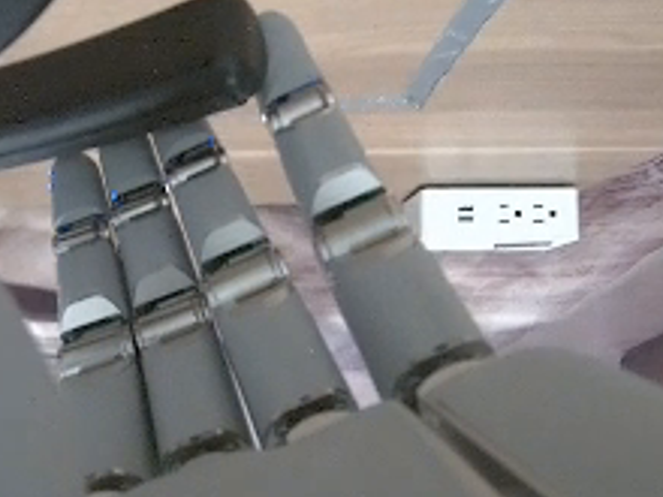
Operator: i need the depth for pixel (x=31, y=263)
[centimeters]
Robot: Pixel (x=31, y=263) sits about 65.6 cm away.
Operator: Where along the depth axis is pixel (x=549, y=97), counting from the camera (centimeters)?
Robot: Roughly 47.2 cm.
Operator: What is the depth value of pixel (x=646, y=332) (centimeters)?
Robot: Roughly 74.0 cm from the viewpoint.
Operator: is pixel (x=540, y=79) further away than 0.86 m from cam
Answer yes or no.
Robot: no
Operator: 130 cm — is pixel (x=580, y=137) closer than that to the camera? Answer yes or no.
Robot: yes
